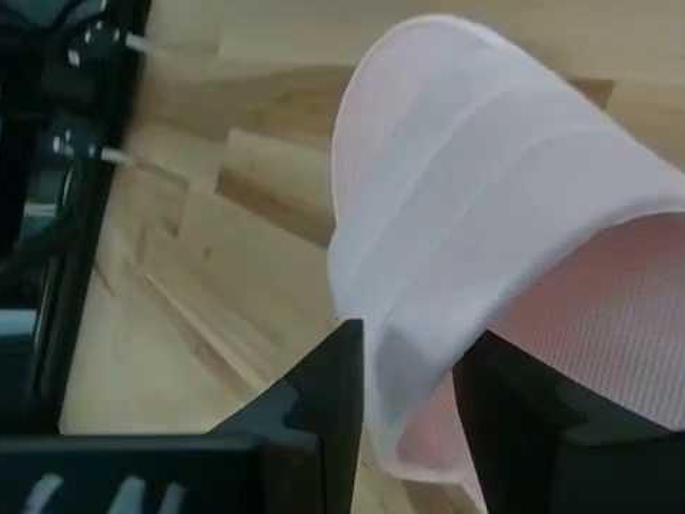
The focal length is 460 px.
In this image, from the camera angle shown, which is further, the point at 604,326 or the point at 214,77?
the point at 214,77

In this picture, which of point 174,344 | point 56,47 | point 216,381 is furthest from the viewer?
point 56,47

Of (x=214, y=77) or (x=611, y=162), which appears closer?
(x=611, y=162)

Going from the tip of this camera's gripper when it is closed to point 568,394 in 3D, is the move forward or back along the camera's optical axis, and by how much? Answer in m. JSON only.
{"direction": "back", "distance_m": 0.040}

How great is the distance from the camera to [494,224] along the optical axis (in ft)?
0.300

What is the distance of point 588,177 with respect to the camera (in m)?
0.084

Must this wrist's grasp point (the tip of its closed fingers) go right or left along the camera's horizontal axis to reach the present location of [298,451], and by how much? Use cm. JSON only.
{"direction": "left", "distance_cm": 2.1}

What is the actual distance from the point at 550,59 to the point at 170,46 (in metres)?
0.359

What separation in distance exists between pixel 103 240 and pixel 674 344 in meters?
0.498

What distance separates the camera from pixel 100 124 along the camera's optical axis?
1.521ft

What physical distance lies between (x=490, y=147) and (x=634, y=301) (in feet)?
0.183

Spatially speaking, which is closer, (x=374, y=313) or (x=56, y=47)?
(x=374, y=313)

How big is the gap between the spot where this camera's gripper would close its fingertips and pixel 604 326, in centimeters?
5.3

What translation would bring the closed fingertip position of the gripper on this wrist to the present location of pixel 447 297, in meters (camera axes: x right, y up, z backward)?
(0.004, 0.011, 0.016)

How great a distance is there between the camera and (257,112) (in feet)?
0.952

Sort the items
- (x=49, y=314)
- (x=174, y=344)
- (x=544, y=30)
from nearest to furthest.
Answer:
(x=544, y=30)
(x=174, y=344)
(x=49, y=314)

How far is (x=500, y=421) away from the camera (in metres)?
0.076

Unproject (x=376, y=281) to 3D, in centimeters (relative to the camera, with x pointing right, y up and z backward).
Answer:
(0.8, -0.6, -11.3)

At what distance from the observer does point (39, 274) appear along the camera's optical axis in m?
0.487

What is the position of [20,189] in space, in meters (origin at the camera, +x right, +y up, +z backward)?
(-0.521, 0.110, -0.781)

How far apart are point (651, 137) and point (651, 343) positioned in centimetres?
5.9

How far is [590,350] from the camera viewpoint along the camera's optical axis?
0.392 ft

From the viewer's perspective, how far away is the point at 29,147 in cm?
76.0

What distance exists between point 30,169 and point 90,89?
16.52 inches

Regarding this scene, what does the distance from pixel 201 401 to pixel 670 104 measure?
11.30 inches

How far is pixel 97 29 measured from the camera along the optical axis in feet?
1.454

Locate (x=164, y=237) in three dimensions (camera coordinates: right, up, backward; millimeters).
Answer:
(-138, 15, -372)
